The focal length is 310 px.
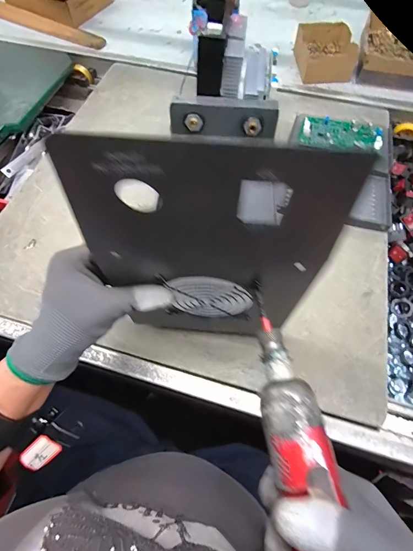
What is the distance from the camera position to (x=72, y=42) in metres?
0.719

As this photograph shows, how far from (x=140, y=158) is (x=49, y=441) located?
26.5cm

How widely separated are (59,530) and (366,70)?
2.703ft

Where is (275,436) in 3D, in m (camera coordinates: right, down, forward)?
(0.046, 0.106, 0.201)

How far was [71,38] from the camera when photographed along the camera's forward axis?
72.0cm

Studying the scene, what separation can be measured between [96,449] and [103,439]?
0.018 meters

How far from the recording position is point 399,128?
2.008 ft

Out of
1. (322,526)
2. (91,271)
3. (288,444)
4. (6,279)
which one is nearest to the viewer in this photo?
(322,526)

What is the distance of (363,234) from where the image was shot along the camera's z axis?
47.9 centimetres

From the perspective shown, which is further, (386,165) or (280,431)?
(386,165)

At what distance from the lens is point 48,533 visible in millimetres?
203

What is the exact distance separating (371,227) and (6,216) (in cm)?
57.0

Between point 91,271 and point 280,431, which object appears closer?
point 280,431

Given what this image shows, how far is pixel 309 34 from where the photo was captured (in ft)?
2.222

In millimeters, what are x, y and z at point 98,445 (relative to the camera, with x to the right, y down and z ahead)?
(-165, 261, 469)

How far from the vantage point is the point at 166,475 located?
378 mm

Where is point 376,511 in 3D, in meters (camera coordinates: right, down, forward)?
(0.104, 0.143, 0.186)

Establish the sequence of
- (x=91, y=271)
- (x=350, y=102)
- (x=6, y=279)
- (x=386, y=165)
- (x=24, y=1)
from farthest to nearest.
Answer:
1. (x=24, y=1)
2. (x=350, y=102)
3. (x=386, y=165)
4. (x=6, y=279)
5. (x=91, y=271)

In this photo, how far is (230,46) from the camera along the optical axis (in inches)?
18.20

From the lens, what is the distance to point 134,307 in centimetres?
26.4

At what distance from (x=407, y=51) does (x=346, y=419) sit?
29.62 inches

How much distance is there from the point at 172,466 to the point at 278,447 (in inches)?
10.07

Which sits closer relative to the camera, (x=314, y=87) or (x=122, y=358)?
(x=122, y=358)
